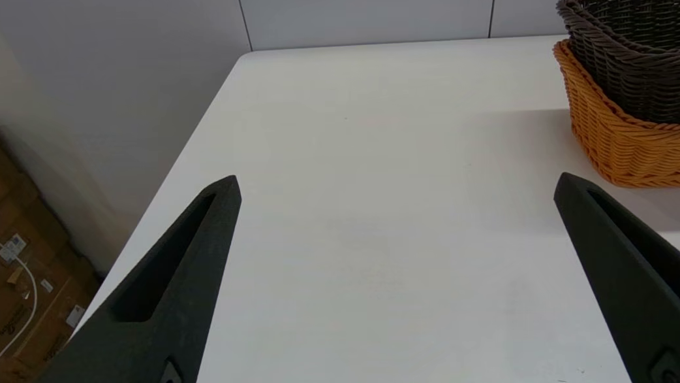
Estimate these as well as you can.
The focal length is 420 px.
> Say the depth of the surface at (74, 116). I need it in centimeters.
about 83.6 cm
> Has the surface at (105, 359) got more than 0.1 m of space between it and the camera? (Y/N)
N
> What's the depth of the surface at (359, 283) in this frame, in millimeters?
about 338 mm
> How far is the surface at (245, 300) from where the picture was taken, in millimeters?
about 339 mm
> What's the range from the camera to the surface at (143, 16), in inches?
about 27.7 in
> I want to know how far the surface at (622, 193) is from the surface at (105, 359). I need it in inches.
about 17.2 in
